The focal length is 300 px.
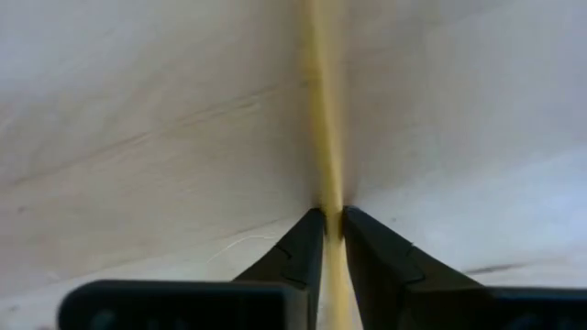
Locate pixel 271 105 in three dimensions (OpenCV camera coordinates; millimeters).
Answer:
(-7, -18, 86)

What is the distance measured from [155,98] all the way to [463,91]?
89 mm

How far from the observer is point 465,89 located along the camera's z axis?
3.34 inches

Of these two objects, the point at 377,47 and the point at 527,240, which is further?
the point at 527,240

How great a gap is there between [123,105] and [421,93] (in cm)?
8.7

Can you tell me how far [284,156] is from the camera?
9.4cm

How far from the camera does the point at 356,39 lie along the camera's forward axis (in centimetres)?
7.7

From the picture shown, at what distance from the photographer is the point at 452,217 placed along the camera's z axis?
0.107 m

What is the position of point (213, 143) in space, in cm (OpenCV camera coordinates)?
(-2.6, -0.8, 9.2)

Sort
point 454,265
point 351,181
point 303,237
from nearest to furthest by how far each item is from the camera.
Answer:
point 303,237, point 351,181, point 454,265

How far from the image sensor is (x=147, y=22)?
76 millimetres

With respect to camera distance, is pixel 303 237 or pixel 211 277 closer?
pixel 303 237

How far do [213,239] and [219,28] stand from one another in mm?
73

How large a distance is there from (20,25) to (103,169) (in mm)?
43

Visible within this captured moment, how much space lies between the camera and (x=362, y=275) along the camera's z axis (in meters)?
0.080

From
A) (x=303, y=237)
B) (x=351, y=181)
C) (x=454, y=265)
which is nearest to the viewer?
(x=303, y=237)

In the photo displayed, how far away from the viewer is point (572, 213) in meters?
0.106

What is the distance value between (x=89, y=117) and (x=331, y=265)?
0.314 ft

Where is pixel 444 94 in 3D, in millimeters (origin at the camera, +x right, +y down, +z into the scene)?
(43, -21, 86)

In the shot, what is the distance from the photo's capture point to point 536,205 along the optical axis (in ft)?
0.343

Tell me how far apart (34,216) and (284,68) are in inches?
4.20

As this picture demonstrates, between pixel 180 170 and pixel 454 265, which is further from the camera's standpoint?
pixel 454 265

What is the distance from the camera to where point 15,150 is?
9.4 cm
